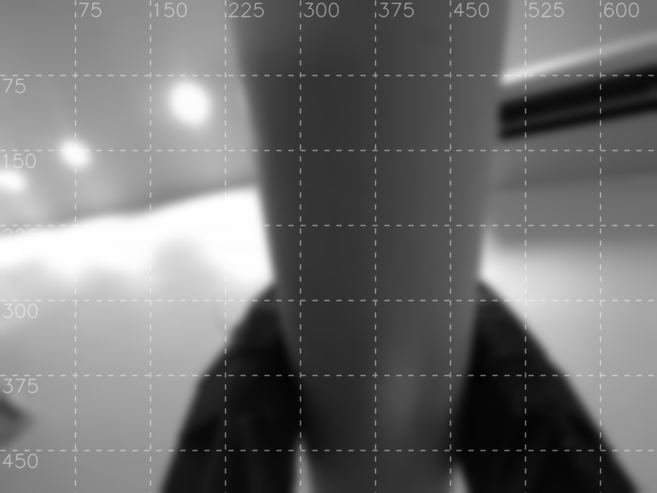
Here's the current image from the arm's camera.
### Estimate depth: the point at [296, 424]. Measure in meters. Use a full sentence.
The distance from the camera to the point at [296, 424] is 0.071 m.

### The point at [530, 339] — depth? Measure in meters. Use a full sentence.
The distance between the lens and the point at [530, 339] is 0.067 m.

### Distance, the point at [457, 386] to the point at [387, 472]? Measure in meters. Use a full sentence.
The distance from the point at [457, 386] to the point at [387, 472] is 0.019 m.

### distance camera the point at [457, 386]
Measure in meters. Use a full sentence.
The camera sees the point at [457, 386] at a depth of 0.064 m.

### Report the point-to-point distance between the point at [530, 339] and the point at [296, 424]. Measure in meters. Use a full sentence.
The Euclidean distance from the point at [530, 339] to the point at [296, 424] measures 0.041 m.

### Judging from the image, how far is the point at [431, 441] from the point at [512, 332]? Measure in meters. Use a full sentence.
The 3D distance between the point at [431, 441] and the point at [512, 332] comes to 0.022 m.

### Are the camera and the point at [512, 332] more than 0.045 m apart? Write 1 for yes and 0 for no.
1

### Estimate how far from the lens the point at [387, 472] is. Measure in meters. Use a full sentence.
The point at [387, 472] appears at a camera distance of 0.068 m.

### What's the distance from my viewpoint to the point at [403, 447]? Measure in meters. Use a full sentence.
From where the picture was taken, the point at [403, 447] is about 0.066 m away.

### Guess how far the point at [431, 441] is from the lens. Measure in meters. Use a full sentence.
The photo places the point at [431, 441] at a depth of 0.066 m.

